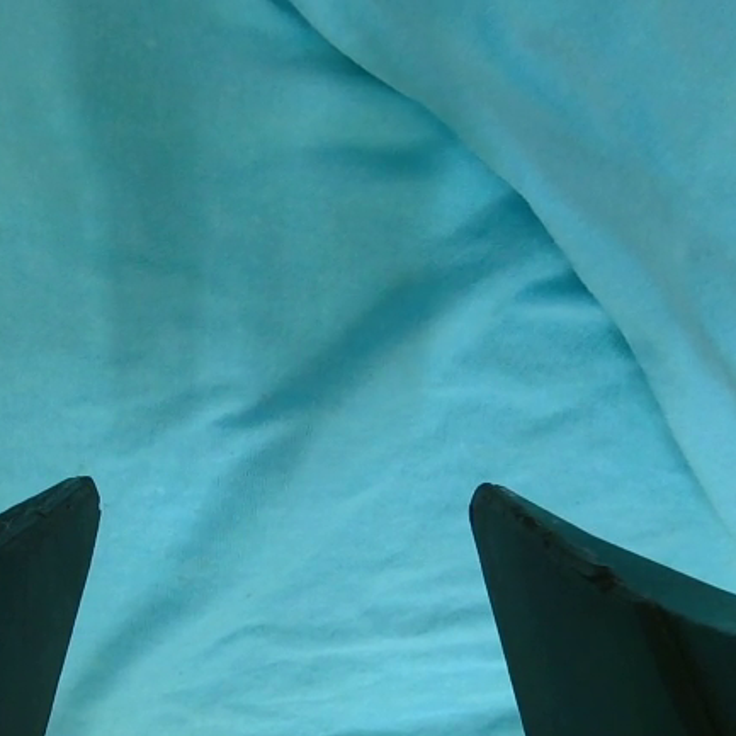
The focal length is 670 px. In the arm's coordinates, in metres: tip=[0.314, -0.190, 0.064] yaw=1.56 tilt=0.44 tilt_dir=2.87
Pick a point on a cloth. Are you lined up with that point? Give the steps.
Cloth: pixel (300, 271)
Where the gripper would land: (264, 403)
Offset right in the image ≈ 0.010 m
Offset up in the image ≈ 0.039 m
Image right, in the arm's axes = (cos(yaw), sin(yaw)) = (cos(1.56), sin(1.56)) = (0.011, 1.000)
Image up, in the arm's axes = (-sin(yaw), cos(yaw)) = (-1.000, 0.011)
Move = offset right · image right + offset up · image up = 0.010 · (0.011, 1.000) + 0.039 · (-1.000, 0.011) = (-0.039, 0.010) m
New position = tip + move = (0.314, -0.190) + (-0.039, 0.010) = (0.275, -0.180) m
Distance to move = √((-0.039)² + 0.010²) = 0.040 m
Lined up (within 0.02 m)? 0.040 ≥ 0.02, so no
